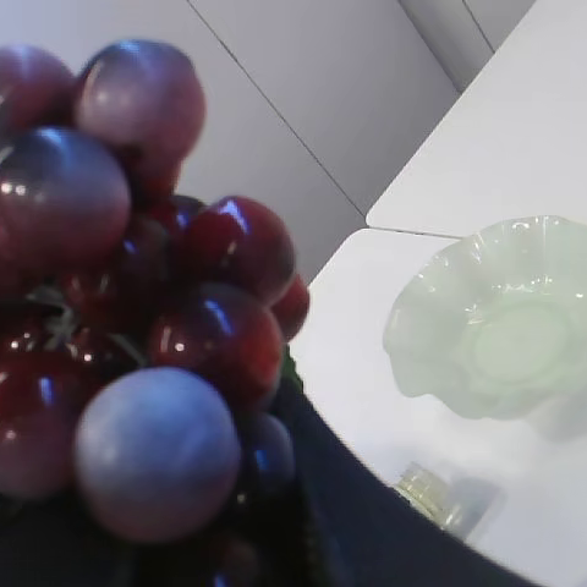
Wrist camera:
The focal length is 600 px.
<question>how wide the grape at pixel <157, 434> is?</question>
<answer>0.7 inches</answer>
<question>Along the viewing direction, how far away is the grape at pixel <157, 434>?</question>
<answer>2.5 inches</answer>
